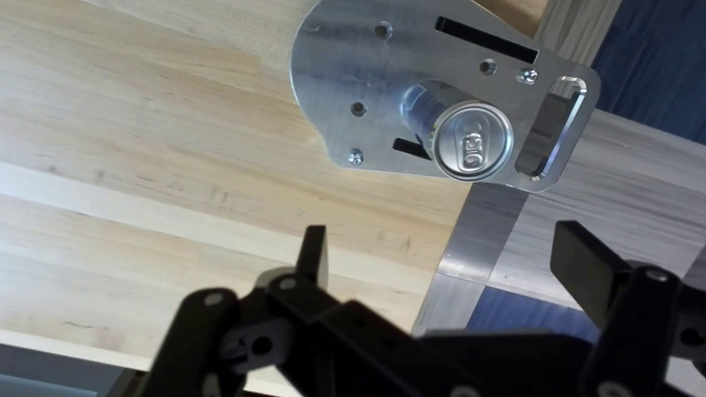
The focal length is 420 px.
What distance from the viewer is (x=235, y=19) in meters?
0.360

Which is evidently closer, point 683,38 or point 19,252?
point 19,252

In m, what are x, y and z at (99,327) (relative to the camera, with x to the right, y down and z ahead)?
(-0.280, 0.143, 0.473)

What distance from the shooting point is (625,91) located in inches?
44.35

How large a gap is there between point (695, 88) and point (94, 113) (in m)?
1.398

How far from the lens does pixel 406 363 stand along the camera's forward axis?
0.259 feet

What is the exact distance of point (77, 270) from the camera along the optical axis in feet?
1.462

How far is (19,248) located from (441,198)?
0.431 m

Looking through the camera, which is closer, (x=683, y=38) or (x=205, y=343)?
(x=205, y=343)

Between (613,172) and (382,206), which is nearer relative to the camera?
(382,206)

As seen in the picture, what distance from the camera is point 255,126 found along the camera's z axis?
395 millimetres

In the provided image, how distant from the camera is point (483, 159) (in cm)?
28.4

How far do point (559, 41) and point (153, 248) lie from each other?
1.076 metres

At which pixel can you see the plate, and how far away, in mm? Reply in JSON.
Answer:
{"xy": [415, 54], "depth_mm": 369}

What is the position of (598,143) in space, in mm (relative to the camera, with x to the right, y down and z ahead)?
(686, -154, 1168)

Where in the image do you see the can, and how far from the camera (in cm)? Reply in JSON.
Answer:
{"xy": [473, 140], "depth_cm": 27.7}

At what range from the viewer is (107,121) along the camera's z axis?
0.389 m

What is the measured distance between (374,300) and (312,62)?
0.257m

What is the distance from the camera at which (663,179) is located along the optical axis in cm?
121.0
